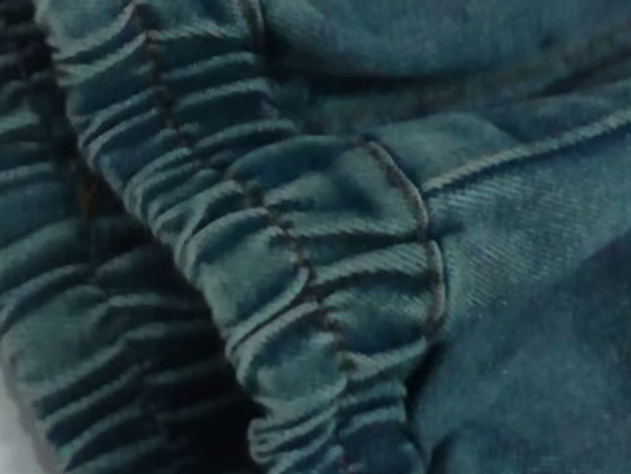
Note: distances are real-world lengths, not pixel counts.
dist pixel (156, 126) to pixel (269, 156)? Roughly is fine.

2 centimetres

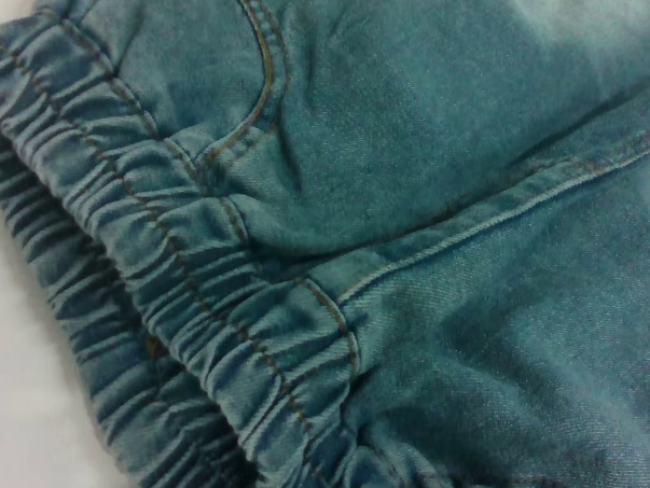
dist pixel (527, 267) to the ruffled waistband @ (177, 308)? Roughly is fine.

14 centimetres

